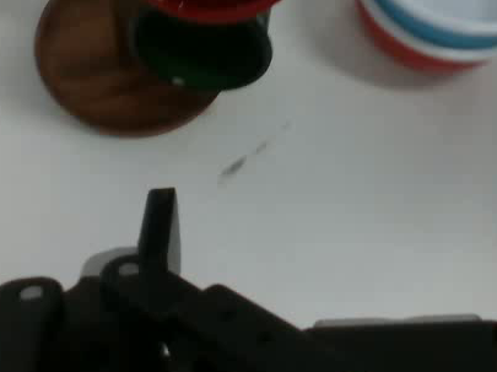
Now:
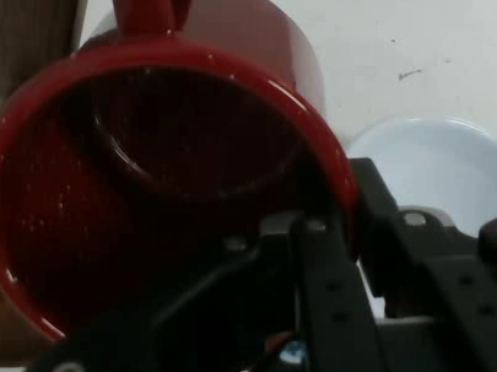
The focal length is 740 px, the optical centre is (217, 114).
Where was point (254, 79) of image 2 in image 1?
out of view
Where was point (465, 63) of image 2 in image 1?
out of view
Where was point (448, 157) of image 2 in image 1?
out of view
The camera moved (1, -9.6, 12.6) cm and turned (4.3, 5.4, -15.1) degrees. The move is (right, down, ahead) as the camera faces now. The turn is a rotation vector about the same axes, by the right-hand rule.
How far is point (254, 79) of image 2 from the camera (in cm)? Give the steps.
In image 1: out of view, so can't triangulate
Depth ≈ 15.9 cm
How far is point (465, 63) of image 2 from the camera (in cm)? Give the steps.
In image 1: out of view, so can't triangulate
Depth ≈ 55.9 cm
